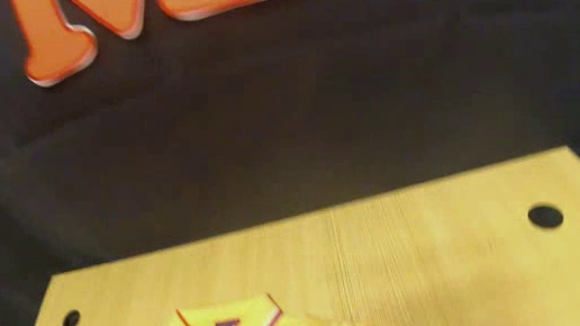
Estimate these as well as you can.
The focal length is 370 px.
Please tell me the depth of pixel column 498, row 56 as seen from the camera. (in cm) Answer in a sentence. From the viewpoint of this photo, pixel column 498, row 56 is 37.8 centimetres away.
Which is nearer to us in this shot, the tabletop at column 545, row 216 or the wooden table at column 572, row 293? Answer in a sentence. Comparing the tabletop at column 545, row 216 and the wooden table at column 572, row 293, the smaller distance from the camera belongs to the wooden table.
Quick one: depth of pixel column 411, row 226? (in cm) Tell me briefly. The depth of pixel column 411, row 226 is 50.4 centimetres.
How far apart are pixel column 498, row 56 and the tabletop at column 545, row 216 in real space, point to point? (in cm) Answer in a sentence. As the crow flies, pixel column 498, row 56 to the tabletop at column 545, row 216 is 27.1 centimetres.
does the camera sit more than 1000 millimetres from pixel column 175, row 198 No
